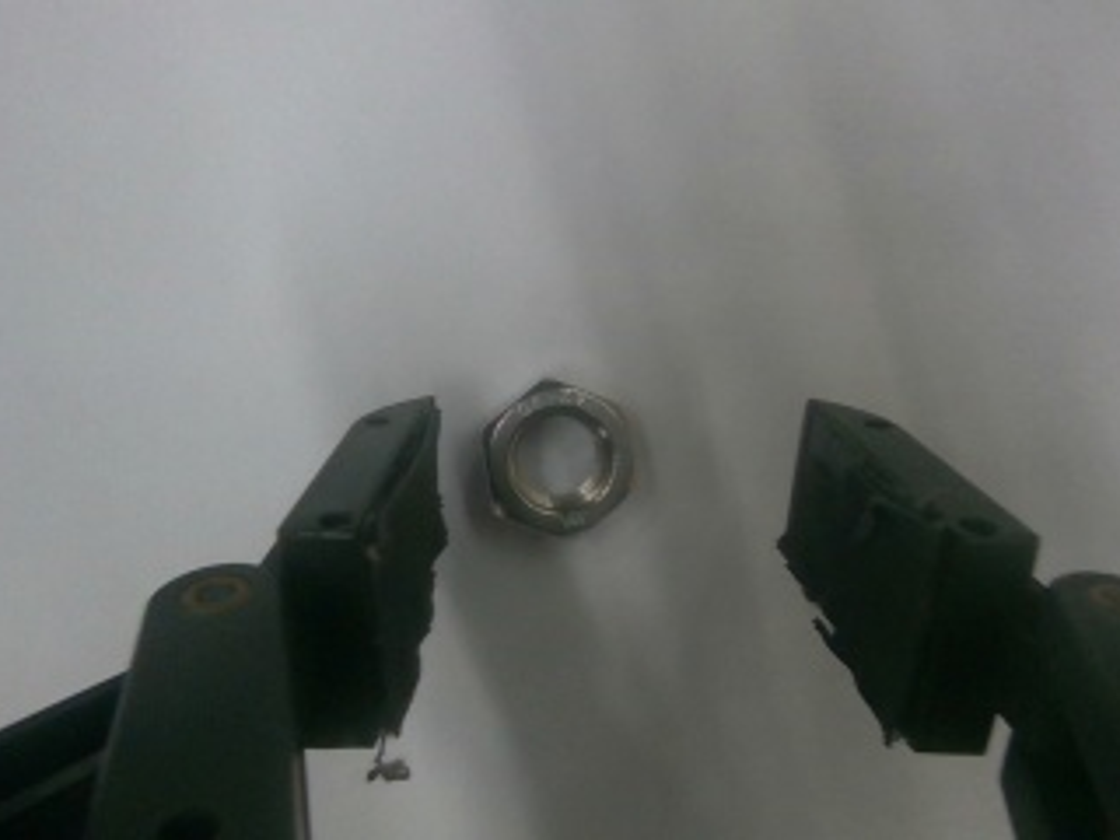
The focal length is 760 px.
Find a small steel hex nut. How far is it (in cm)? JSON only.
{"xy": [561, 516], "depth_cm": 11.0}
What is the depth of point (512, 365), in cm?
12.1
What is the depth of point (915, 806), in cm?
13.1
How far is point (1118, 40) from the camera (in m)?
0.125
